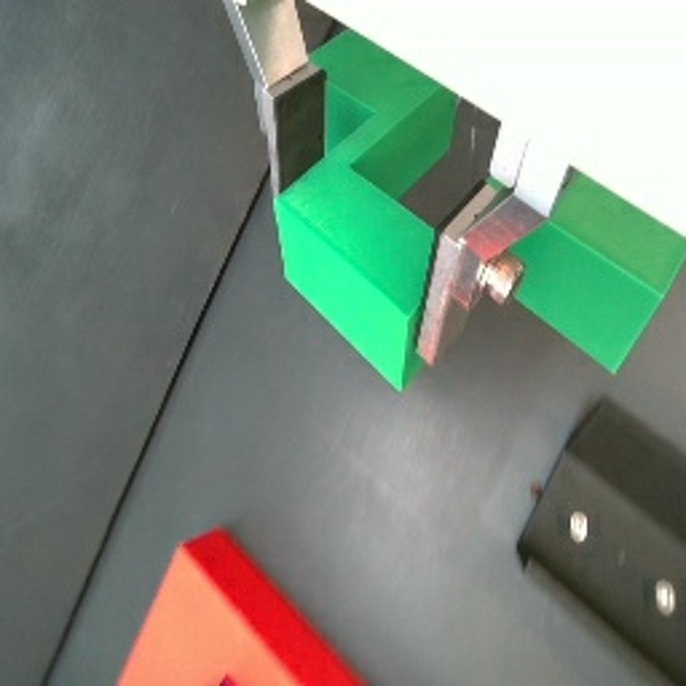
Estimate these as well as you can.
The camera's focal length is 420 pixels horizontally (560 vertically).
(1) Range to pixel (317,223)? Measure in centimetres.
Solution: Somewhere near 14.9 cm.
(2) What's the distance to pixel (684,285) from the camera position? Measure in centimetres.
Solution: Approximately 26.1 cm.
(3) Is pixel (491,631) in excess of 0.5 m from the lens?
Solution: No
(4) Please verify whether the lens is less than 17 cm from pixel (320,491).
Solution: No
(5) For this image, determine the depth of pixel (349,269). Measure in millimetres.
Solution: It's roughly 141 mm from the lens.
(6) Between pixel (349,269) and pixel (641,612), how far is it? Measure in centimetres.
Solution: They're about 24.7 cm apart.
